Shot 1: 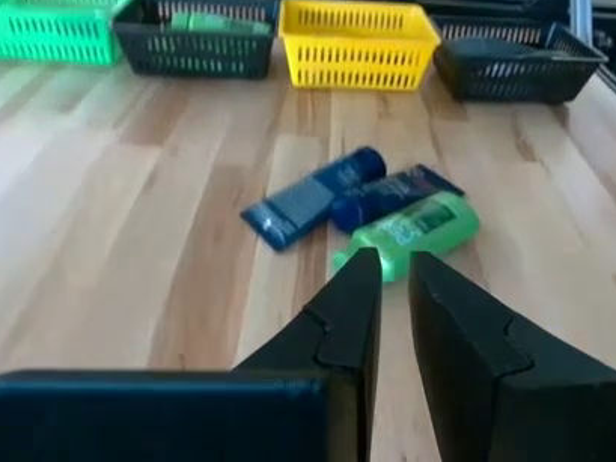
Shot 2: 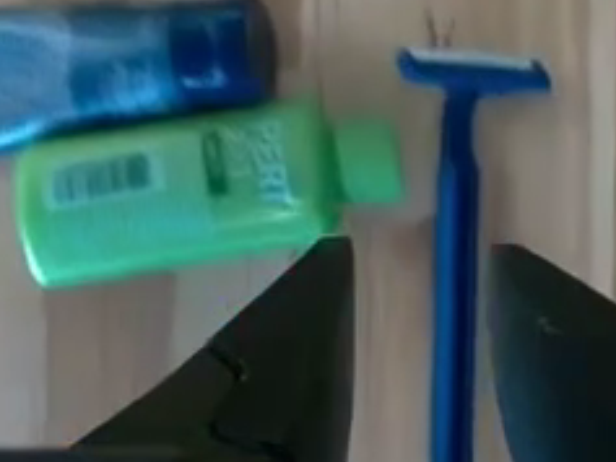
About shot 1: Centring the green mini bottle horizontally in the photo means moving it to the left.
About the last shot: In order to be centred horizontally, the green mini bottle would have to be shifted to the right.
